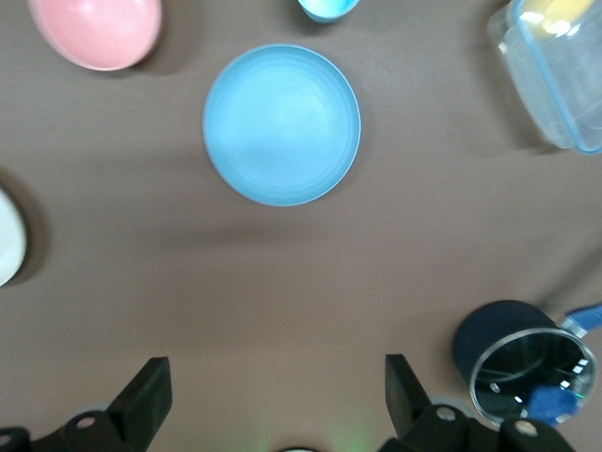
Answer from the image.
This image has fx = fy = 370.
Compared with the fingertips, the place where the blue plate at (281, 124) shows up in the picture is higher.
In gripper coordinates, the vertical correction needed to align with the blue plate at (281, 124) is 6.2 in up.
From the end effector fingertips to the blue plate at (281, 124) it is 14.8 in.
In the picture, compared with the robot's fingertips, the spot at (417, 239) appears higher.
